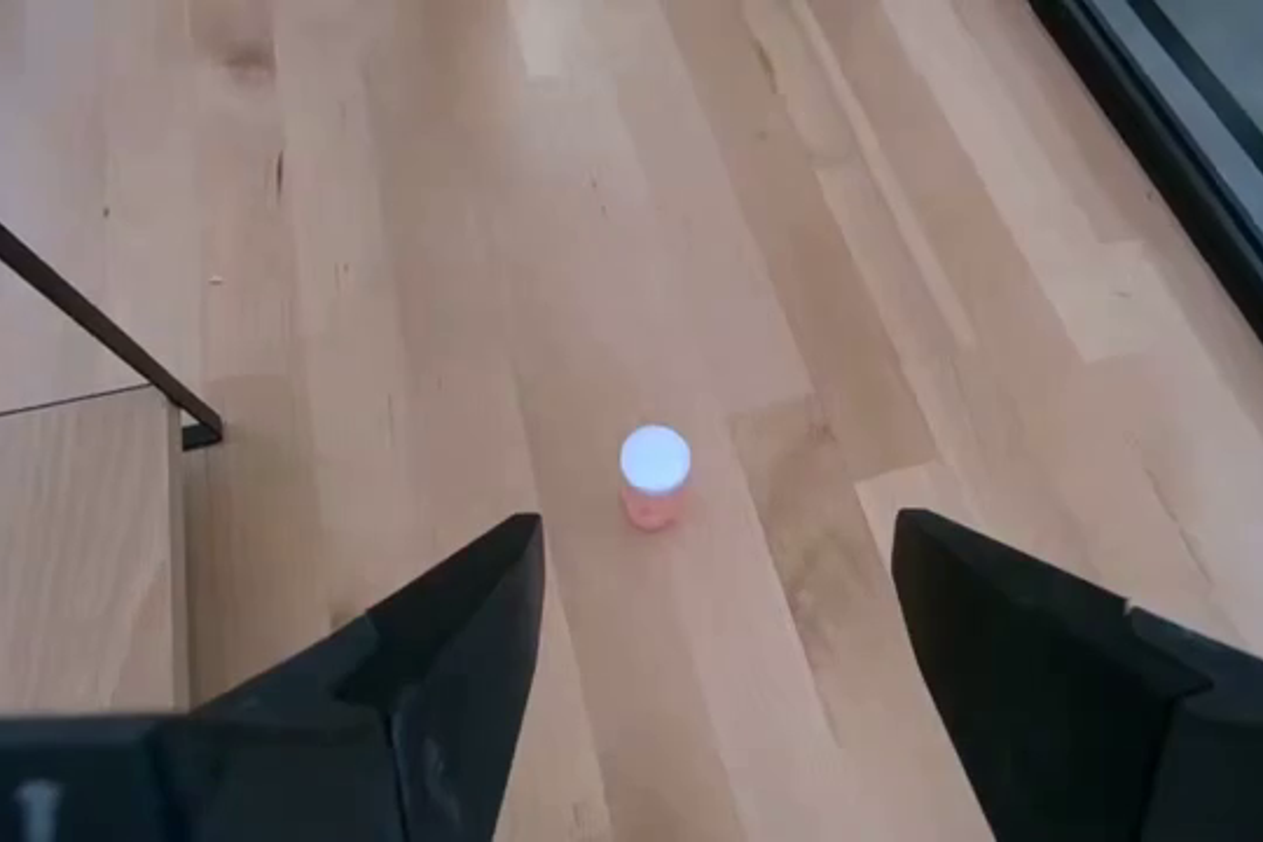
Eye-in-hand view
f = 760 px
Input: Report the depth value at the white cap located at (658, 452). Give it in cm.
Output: 28.5 centimetres
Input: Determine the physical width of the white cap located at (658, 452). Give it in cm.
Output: 2.6 centimetres
